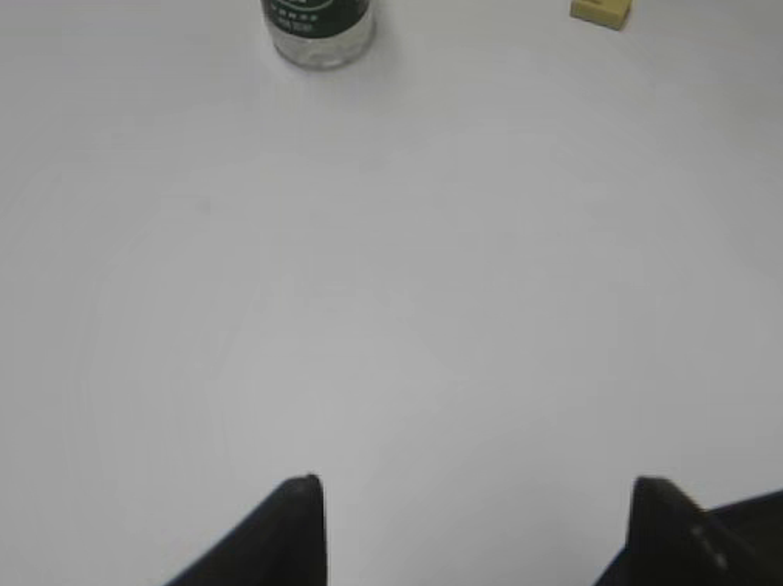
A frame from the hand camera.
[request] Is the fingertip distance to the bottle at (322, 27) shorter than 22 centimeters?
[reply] No.
